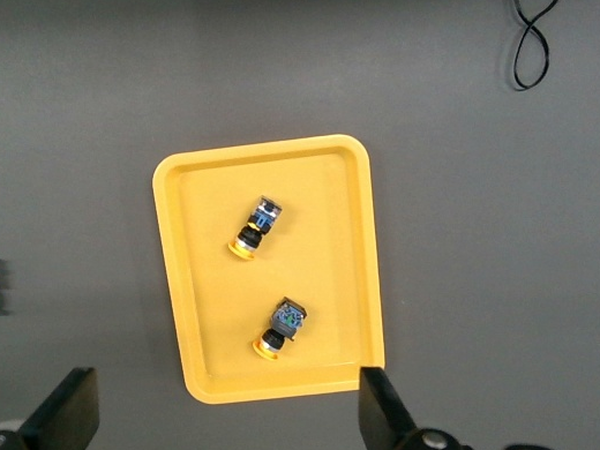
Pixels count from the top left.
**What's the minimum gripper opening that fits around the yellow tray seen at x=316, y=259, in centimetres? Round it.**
26

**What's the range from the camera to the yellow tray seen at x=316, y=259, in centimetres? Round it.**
59

